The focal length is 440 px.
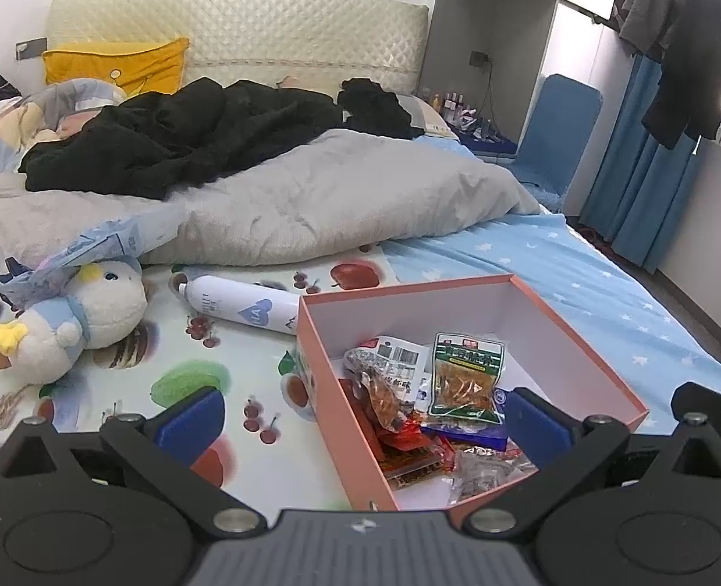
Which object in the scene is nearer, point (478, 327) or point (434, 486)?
point (434, 486)

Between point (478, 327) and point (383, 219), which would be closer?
point (478, 327)

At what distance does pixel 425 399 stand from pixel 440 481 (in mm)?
108

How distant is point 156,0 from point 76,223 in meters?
1.401

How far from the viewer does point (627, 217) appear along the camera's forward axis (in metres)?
2.141

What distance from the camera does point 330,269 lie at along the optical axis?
773 millimetres

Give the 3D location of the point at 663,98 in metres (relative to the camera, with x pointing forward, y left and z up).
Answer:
(1.142, -1.057, 0.680)

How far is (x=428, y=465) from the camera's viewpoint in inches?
18.37

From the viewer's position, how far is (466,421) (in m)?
0.498

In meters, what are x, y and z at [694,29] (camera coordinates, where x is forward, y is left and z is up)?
(0.899, -1.083, 0.858)

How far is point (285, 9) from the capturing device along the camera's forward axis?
161.9cm

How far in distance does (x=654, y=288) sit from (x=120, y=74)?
287.9 centimetres

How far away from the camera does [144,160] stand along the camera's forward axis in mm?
755

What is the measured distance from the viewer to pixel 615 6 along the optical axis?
1593 millimetres

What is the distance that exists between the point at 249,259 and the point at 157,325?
19.8 centimetres

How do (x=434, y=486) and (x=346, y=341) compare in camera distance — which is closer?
(x=434, y=486)

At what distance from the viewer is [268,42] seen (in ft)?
5.497
